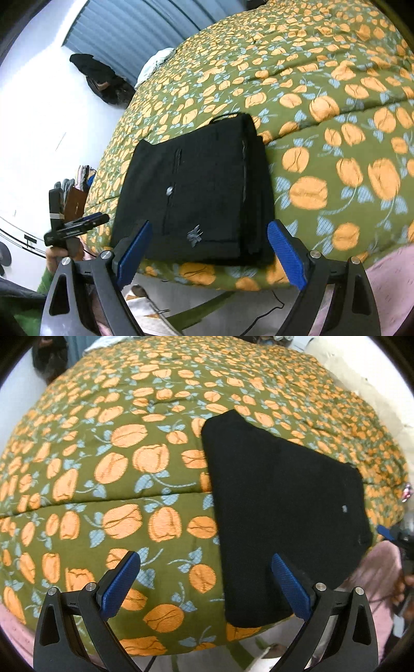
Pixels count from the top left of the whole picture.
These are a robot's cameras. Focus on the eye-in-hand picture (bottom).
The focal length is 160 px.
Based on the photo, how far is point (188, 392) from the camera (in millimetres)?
271

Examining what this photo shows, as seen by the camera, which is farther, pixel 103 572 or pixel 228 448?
pixel 228 448

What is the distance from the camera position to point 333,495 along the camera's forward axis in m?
0.178

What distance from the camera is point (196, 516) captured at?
17.1 centimetres

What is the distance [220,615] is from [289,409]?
49.0cm

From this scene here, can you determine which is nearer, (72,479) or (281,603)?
(281,603)

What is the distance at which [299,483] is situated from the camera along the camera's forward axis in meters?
0.173

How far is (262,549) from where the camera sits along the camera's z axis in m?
0.146

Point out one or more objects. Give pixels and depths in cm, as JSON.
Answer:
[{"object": "black pants", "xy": [279, 501], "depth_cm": 16.3}]

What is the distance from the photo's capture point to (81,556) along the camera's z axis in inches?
4.85

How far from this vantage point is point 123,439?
19.3cm

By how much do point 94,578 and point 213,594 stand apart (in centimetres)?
12.2

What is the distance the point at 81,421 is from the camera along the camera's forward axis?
201 mm

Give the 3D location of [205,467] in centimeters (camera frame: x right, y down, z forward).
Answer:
(0.1, -4.9, 19.7)

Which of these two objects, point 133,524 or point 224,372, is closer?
point 133,524

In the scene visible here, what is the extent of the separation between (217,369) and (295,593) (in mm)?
513

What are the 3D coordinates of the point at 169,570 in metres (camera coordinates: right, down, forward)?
(-0.034, 0.061, 0.142)

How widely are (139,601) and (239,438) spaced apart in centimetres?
21.4
